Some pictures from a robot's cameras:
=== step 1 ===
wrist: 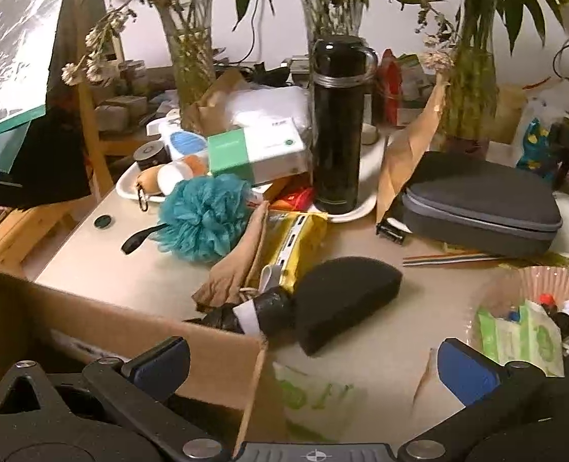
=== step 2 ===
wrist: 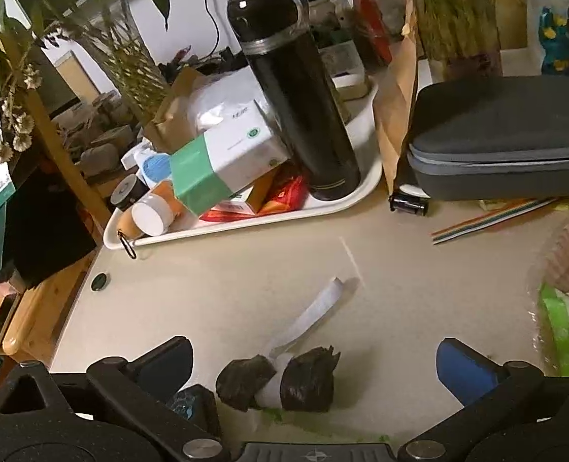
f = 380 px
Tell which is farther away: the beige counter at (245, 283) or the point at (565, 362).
The beige counter at (245, 283)
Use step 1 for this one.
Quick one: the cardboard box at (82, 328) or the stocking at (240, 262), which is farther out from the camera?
The stocking
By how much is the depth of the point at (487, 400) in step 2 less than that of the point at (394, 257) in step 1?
398 mm
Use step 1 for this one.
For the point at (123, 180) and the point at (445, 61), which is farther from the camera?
The point at (123, 180)
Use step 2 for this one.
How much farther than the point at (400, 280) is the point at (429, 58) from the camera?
118 mm
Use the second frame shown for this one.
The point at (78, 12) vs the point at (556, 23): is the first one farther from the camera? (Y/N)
Y
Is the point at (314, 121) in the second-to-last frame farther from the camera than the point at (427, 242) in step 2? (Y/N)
Y
